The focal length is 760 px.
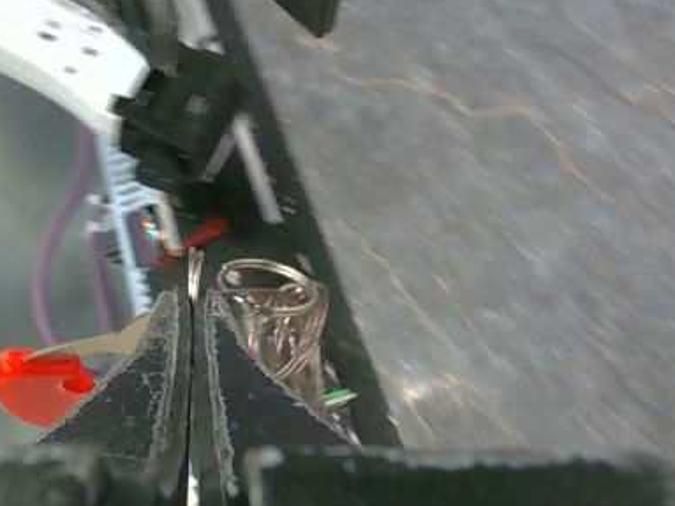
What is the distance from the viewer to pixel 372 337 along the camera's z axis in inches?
21.24

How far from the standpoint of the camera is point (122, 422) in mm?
84

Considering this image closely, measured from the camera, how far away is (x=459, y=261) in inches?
21.78

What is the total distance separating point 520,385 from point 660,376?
8.0cm

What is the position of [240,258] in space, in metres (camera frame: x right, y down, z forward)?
(-0.075, 0.004, 0.577)

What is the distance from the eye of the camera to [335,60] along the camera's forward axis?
2.116ft

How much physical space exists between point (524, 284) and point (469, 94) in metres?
0.162

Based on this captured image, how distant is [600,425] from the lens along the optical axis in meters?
0.495

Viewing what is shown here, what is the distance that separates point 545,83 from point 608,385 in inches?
9.09

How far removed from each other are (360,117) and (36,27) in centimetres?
26.7

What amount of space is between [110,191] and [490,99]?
315 mm

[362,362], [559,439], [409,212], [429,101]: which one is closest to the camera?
[559,439]

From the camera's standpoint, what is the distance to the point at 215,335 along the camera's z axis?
0.118 metres

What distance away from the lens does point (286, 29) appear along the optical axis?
67.0cm

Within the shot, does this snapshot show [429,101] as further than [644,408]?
Yes

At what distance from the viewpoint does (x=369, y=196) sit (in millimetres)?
586

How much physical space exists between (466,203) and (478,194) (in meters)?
0.011

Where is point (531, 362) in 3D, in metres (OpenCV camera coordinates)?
(0.120, 0.069, 0.517)

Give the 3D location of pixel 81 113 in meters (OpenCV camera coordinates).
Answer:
(-0.169, -0.092, 0.479)

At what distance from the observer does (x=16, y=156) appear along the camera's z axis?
65.6 centimetres

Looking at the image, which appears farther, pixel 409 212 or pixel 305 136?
pixel 305 136

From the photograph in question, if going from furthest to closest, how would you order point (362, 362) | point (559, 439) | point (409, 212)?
point (409, 212) → point (362, 362) → point (559, 439)

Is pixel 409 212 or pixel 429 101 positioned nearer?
pixel 409 212
